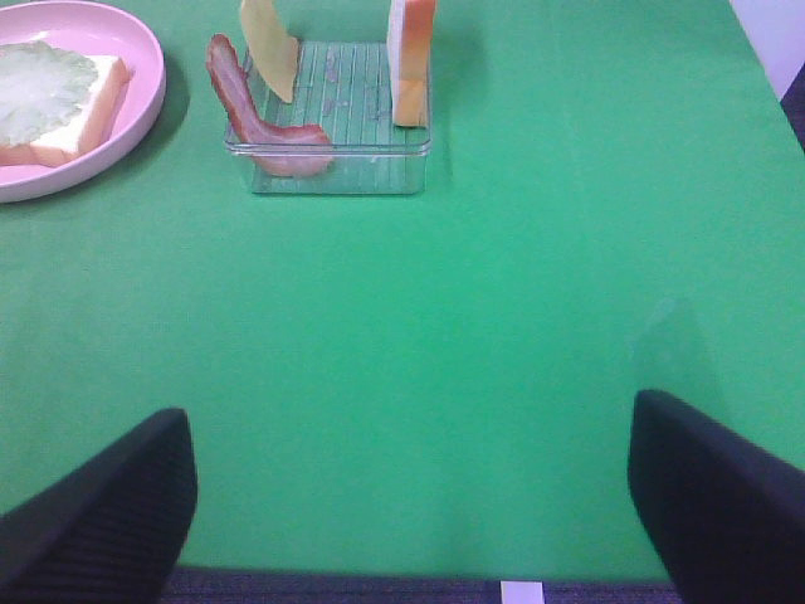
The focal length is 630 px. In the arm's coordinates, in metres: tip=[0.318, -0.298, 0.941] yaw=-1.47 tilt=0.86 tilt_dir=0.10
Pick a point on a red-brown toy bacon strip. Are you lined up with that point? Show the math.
Red-brown toy bacon strip: at (228, 76)
Going straight down, the gripper lands at: (392, 553)
Offset right in the picture ~ -0.105 m
Offset up in the picture ~ 0.276 m
Picture right, in the arm's axes = (cos(yaw), sin(yaw)) = (cos(-1.47), sin(-1.47)) = (0.101, -0.995)
Picture up, in the arm's axes = (-sin(yaw), cos(yaw)) = (0.995, 0.101)
Move = offset right * picture right + offset up * picture up = -0.105 * (0.101, -0.995) + 0.276 * (0.995, 0.101) = (0.264, 0.132) m
Goal = tip + move = (0.318, -0.298) + (0.264, 0.132) = (0.582, -0.166) m
Distance to move = sqrt(0.264**2 + 0.132**2) = 0.295 m
Lined up (within 0.02 m)? 0.295 >= 0.02, so no
